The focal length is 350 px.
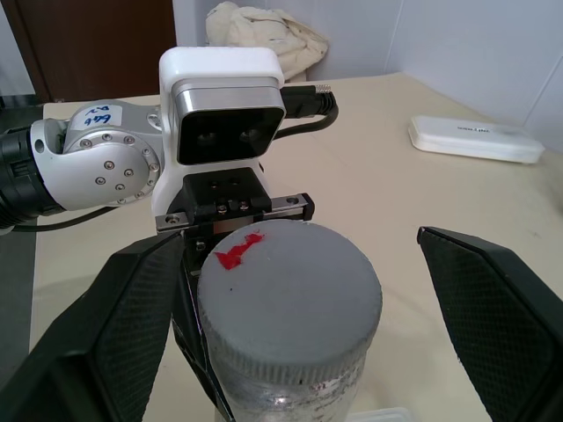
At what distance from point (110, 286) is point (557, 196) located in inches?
25.03

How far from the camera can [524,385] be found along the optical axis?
2.45 inches

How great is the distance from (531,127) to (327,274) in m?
0.744

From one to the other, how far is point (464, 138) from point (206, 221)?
0.549 m

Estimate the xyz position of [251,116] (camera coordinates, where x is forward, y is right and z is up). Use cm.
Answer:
(13.5, -0.9, 3.7)

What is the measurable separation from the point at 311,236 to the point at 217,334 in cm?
4.0

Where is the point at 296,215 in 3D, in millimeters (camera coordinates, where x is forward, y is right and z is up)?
(174, 12, -2)

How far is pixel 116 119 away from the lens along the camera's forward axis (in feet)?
0.723

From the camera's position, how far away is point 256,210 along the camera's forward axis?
0.160m

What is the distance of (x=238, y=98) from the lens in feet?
0.426

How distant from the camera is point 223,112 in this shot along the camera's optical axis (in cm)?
12.8

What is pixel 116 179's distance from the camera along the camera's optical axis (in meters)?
0.224

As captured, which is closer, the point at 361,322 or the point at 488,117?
the point at 361,322

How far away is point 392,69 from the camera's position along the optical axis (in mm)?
879

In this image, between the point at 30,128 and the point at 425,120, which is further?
the point at 425,120

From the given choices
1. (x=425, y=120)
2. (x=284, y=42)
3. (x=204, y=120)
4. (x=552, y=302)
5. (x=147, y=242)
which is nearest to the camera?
(x=552, y=302)

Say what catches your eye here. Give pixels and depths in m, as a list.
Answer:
- grey lid (291, 285): 0.091 m

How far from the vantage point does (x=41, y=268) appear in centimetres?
33.2
